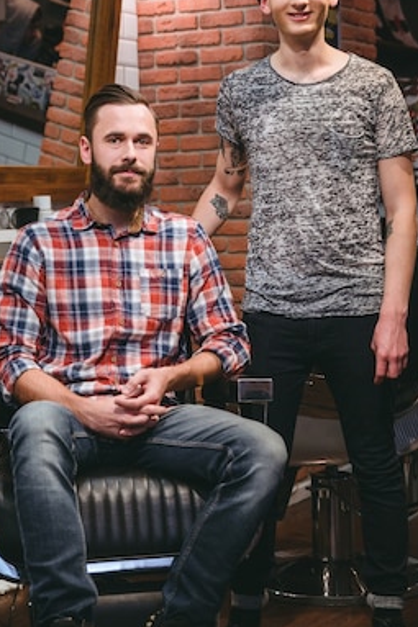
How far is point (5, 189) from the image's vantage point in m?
4.28

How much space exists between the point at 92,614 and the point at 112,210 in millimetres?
949

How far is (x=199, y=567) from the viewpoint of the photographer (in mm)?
2509

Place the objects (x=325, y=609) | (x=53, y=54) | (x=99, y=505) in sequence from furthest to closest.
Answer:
(x=53, y=54)
(x=325, y=609)
(x=99, y=505)

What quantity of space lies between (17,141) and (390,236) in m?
1.71

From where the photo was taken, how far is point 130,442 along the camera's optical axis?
107 inches

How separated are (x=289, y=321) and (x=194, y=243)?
0.31 m

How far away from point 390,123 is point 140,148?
62 centimetres

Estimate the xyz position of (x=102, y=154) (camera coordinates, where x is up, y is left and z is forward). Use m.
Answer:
(0.36, 0.24, 2.85)

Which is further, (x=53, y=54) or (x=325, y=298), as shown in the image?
(x=53, y=54)

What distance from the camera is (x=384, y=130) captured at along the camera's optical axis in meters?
3.05

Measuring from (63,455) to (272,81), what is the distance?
1145 mm

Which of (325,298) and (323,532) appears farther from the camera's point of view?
(323,532)

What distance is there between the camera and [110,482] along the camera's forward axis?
258 cm

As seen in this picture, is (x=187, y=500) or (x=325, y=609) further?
(x=325, y=609)

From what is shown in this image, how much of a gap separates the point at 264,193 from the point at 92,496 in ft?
3.17

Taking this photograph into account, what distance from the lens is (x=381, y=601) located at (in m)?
3.16

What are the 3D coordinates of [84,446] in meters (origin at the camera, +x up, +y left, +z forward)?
(-0.28, 0.26, 2.67)

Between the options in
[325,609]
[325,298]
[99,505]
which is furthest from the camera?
[325,609]

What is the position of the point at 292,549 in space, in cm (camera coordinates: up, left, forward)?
(-79, -28, 425)

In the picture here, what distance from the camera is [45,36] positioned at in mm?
4404

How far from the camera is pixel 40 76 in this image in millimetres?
4397

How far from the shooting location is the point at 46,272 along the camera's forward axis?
283 cm
